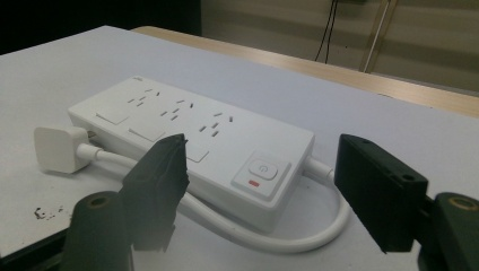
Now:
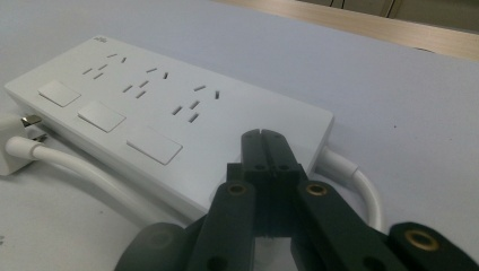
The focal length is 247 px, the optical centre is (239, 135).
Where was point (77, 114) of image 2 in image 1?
[128, 129]
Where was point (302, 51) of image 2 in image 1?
[291, 93]
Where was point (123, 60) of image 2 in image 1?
[158, 94]
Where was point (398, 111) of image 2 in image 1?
[362, 136]
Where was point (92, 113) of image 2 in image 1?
[139, 129]
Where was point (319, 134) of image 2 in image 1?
[304, 145]
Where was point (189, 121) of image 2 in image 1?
[212, 136]
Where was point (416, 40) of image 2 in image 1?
[378, 88]
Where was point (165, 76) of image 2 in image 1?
[191, 105]
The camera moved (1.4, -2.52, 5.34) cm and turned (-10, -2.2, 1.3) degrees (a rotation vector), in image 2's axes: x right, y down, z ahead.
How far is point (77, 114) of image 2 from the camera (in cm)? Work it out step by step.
Match in image 1: (128, 129)
Lens distortion: small
Without the rotation = (128, 129) rotated by (10, 2.2, -1.3) degrees = (137, 88)
Shift in x = 137 − 77 = 60 px
Pixels from centre = 137 − 239 = -102 px
Depth = (focal length × move right − pixels from centre × move ahead) / shift = (247 × 1.4 − (-102) × 5.34) / 60 = (345.8 − (-544.68)) / 60 = 890.48 / 60 = 14.8 cm
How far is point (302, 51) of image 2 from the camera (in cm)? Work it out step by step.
Match in image 1: (291, 93)
Lens distortion: small
Without the rotation = (291, 93) rotated by (10, 2.2, -1.3) degrees = (302, 45)
Shift in y = 45 − 51 = -6 px, too small to triangulate
Depth by eye ≈ 22.7 cm
